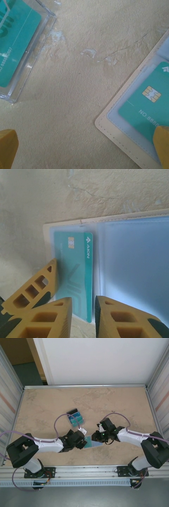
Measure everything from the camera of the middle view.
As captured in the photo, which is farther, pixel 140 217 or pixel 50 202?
pixel 50 202

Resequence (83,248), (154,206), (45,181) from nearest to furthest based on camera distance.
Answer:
(154,206), (83,248), (45,181)

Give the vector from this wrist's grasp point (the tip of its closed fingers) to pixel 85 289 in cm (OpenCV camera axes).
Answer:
(0.1, 0.2, 4.0)

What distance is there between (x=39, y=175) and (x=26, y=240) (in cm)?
8.9

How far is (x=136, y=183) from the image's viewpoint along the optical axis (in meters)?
0.092

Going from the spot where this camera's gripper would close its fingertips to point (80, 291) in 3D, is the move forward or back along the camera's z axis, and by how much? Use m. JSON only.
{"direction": "forward", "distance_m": 0.044}

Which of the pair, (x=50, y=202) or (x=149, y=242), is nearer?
(x=149, y=242)

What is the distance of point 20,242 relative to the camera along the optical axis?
212 millimetres

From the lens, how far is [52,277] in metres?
0.132

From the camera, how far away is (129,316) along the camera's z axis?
7.2cm

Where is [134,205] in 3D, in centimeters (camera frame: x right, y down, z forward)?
(3.5, -3.4, 9.6)

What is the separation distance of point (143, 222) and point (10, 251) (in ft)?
0.741

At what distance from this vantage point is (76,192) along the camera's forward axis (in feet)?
0.411

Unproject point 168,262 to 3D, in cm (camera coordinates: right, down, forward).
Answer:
(5.4, 0.6, 8.8)

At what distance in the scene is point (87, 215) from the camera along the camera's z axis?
0.404 ft

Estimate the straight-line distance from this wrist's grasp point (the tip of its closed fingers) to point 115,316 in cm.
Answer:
2.6

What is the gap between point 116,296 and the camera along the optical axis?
119mm

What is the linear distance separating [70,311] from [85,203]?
88 millimetres

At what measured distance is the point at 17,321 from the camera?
6.2 cm

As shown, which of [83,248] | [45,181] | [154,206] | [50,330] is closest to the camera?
[50,330]

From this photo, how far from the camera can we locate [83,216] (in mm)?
126

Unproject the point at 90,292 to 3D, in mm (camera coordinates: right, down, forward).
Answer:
(6, 36, 131)

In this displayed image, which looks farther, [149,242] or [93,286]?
[93,286]

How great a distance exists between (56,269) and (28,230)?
0.084 metres

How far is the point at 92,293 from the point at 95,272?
0.076 ft

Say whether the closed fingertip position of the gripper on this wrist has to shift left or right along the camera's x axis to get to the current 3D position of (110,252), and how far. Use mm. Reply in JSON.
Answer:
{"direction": "right", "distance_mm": 21}

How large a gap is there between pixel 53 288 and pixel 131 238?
3.17 inches
